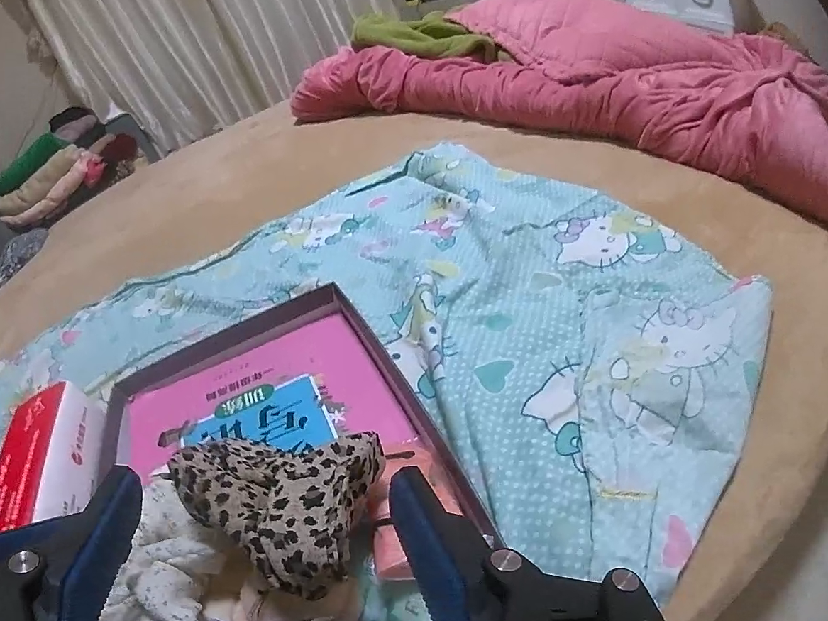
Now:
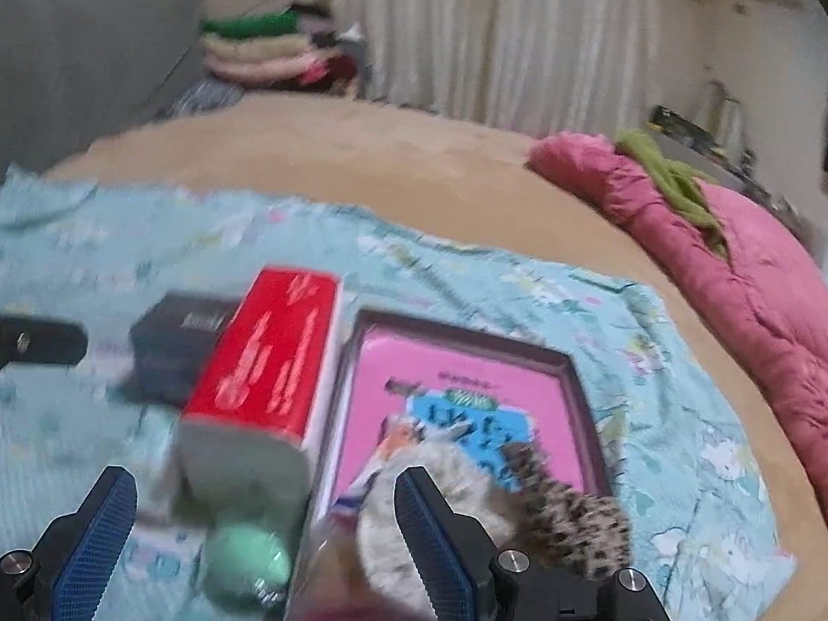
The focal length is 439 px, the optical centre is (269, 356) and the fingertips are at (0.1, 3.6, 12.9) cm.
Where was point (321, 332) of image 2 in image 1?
[44, 445]
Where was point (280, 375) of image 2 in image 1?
[9, 505]
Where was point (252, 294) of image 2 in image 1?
[6, 443]
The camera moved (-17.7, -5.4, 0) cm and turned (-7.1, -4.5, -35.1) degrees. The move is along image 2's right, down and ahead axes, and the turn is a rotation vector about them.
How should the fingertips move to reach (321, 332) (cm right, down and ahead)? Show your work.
In image 1: (44, 445)
Lens distortion: too large to triangulate
Depth ≈ 29.8 cm
Right of the camera = (x - centre x) · depth / focal length = (321 - 269) · 29.8 / 439 = 3.5 cm
Down from the camera = (y - centre y) · depth / focal length = (332 - 356) · 29.8 / 439 = -1.6 cm
From the fingertips = (right, down, depth) - fingertips = (3.5, -1.6, 29.8) - (0.1, 3.6, 12.9) = (3.4, -5.2, 16.9) cm
Would closing now pinch that exact spot? no
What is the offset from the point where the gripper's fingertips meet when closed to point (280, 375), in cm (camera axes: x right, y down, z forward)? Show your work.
In image 1: (9, 505)
Lens distortion: too large to triangulate
Depth ≈ 26.2 cm
Right of the camera = (x - centre x) · depth / focal length = (280 - 269) · 26.2 / 439 = 0.7 cm
Down from the camera = (y - centre y) · depth / focal length = (375 - 356) · 26.2 / 439 = 1.1 cm
From the fingertips = (right, down, depth) - fingertips = (0.7, 1.1, 26.2) - (0.1, 3.6, 12.9) = (0.6, -2.5, 13.3) cm
Would closing now pinch that exact spot? no
